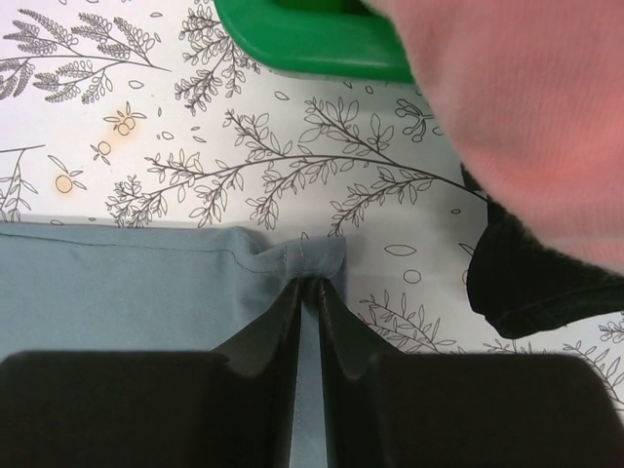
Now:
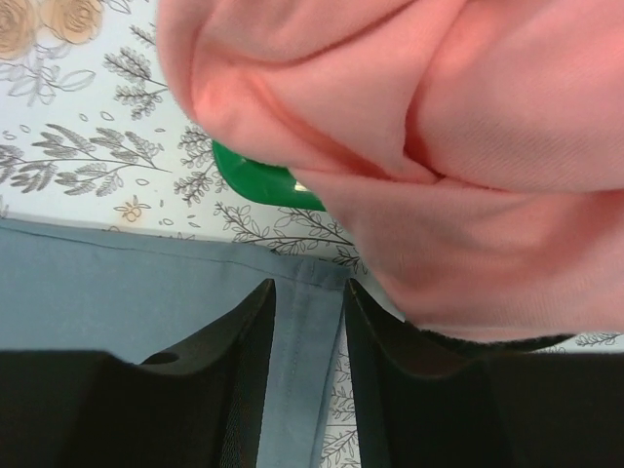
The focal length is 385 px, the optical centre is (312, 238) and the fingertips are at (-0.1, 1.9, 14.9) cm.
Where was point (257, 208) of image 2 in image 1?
[278, 117]
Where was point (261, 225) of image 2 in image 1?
[282, 140]
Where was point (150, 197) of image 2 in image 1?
[146, 104]
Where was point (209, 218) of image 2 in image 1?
[217, 131]
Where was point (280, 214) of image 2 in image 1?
[306, 126]
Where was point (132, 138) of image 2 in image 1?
[122, 27]
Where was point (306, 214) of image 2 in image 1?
[340, 126]
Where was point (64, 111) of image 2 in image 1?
out of view
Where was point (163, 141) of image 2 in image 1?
[160, 30]
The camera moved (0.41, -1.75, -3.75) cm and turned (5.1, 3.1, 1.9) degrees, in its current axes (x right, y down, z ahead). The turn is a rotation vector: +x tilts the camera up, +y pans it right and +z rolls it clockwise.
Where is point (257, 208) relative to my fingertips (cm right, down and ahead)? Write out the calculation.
In image 1: (278, 117)
Lens distortion: small
With the camera's turn undone = (278, 117) rotated by (-5.1, -3.1, -1.9) degrees = (255, 155)
Parallax in y = 155 − 208 = -53 px
Pixels from centre = 155 − 238 = -83 px
Depth = (focal length × move down − pixels from centre × move ahead) ÷ parallax = (385 × (-1.75) − (-83) × (-3.75)) ÷ (-53) = (-673.75 − 311.25) ÷ (-53) = -985 ÷ (-53) = 18.6 cm
Right of the camera = (x − centre x) × depth ÷ focal length = (257 − 312) × 18.6 ÷ 385 = -2.7 cm
Down from the camera = (y − centre y) × depth ÷ focal length = (208 − 238) × 18.6 ÷ 385 = -1.4 cm
From the fingertips = (right, down, depth) − fingertips = (-2.7, -1.4, 18.6) − (-0.1, 1.9, 14.9) = (-2.6, -3.3, 3.7) cm
Between the fingers? no
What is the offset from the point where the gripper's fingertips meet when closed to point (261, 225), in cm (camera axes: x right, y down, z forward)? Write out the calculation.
In image 1: (282, 140)
Lens distortion: small
With the camera's turn undone = (282, 140) rotated by (-5.1, -3.1, -1.9) degrees = (259, 177)
Parallax in y = 177 − 225 = -48 px
Pixels from centre = 177 − 238 = -61 px
Depth = (focal length × move down − pixels from centre × move ahead) ÷ parallax = (385 × (-1.75) − (-61) × (-3.75)) ÷ (-48) = (-673.75 − 228.75) ÷ (-48) = -902.5 ÷ (-48) = 18.8 cm
Right of the camera = (x − centre x) × depth ÷ focal length = (261 − 312) × 18.8 ÷ 385 = -2.5 cm
Down from the camera = (y − centre y) × depth ÷ focal length = (225 − 238) × 18.8 ÷ 385 = -0.6 cm
From the fingertips = (right, down, depth) − fingertips = (-2.5, -0.6, 18.8) − (-0.1, 1.9, 14.9) = (-2.4, -2.5, 3.9) cm
Between the fingers? no
